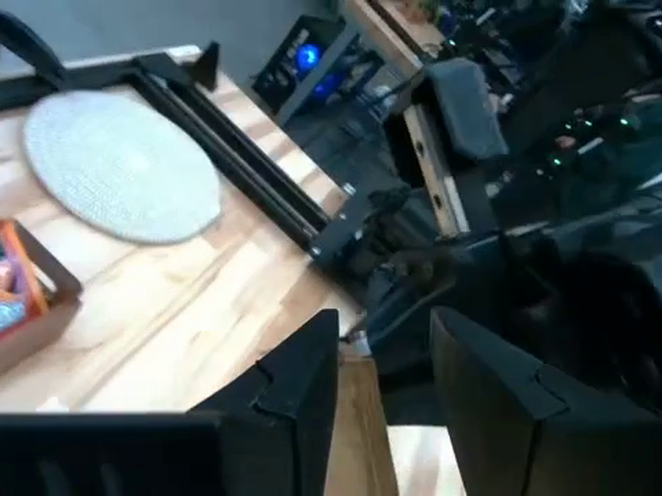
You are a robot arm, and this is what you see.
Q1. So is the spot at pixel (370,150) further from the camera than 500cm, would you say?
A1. Nope.

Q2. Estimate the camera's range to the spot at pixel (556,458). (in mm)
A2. Approx. 53mm.

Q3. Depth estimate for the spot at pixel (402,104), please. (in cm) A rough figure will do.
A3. Approx. 15cm.

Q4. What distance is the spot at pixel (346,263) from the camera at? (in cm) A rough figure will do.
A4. Approx. 58cm.

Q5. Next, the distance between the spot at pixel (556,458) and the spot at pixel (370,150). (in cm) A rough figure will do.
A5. Approx. 267cm.

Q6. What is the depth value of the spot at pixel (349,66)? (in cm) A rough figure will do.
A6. Approx. 263cm.

